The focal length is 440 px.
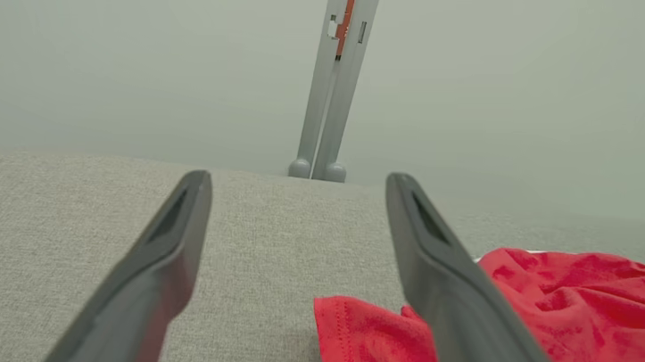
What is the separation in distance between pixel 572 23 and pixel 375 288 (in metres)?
0.69

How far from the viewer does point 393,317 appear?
9.32 inches

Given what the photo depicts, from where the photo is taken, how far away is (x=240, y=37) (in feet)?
2.25

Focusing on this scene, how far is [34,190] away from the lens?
0.35 m

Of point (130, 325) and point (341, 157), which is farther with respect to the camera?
point (341, 157)

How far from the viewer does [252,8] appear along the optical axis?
66.9cm

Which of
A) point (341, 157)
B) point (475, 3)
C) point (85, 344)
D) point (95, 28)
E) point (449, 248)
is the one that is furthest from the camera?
point (341, 157)

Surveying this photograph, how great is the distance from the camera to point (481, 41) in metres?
0.76

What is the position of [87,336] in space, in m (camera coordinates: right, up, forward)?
(-0.035, -0.023, 0.062)

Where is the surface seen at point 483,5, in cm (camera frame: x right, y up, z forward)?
(26.5, 29.1, 73.0)

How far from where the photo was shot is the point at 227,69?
2.325ft

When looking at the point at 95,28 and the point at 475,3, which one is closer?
the point at 95,28

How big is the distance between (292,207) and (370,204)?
0.09 m

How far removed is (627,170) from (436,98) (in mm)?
477

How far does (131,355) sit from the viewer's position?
64mm

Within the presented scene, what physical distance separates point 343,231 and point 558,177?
2.357 feet

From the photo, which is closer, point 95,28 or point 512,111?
point 95,28

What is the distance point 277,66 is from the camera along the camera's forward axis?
722 mm

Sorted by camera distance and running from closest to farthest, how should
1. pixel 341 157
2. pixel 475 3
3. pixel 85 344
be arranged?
pixel 85 344, pixel 475 3, pixel 341 157

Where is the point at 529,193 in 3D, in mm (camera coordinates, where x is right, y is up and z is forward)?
(427, -24, 938)

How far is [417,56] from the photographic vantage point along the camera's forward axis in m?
0.75

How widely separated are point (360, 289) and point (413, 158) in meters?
0.56

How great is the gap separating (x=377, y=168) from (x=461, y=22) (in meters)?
0.29
